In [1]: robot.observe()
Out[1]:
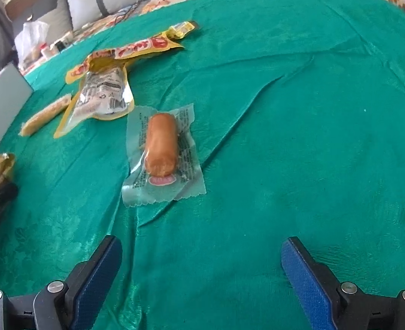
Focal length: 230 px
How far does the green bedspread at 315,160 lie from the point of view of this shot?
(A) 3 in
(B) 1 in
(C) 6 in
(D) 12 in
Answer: C
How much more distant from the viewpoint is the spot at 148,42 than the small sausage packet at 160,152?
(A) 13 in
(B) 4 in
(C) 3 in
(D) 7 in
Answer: B
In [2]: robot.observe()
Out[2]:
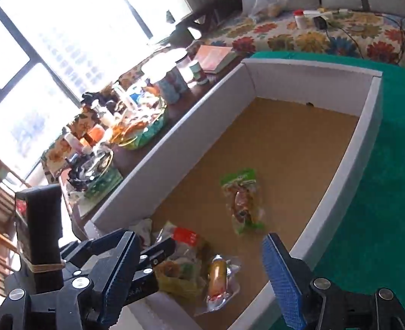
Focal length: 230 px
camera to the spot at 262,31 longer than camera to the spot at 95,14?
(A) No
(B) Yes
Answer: A
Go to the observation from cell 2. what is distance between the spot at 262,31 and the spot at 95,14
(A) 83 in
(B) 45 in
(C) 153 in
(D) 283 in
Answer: A
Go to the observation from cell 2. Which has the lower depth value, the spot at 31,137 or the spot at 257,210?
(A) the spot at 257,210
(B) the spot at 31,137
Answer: A
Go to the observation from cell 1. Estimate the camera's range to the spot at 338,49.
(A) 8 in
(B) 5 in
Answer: A
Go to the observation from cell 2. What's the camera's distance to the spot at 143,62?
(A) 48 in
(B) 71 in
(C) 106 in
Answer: A
